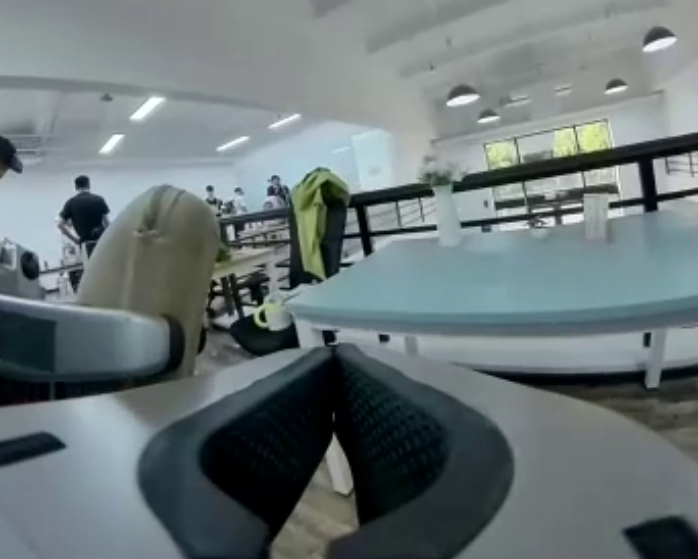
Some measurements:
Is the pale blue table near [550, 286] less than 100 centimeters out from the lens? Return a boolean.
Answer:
true
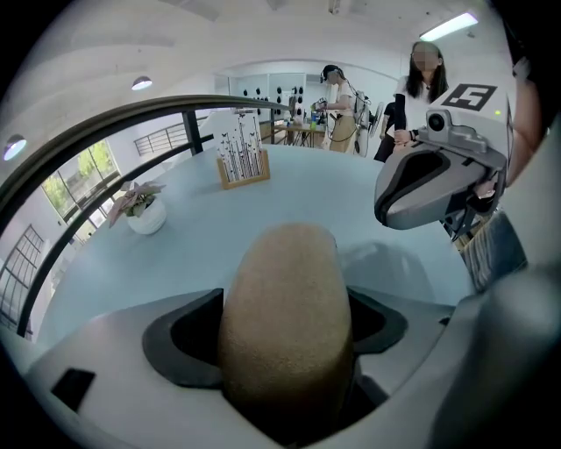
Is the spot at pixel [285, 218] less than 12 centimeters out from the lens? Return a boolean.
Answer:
false
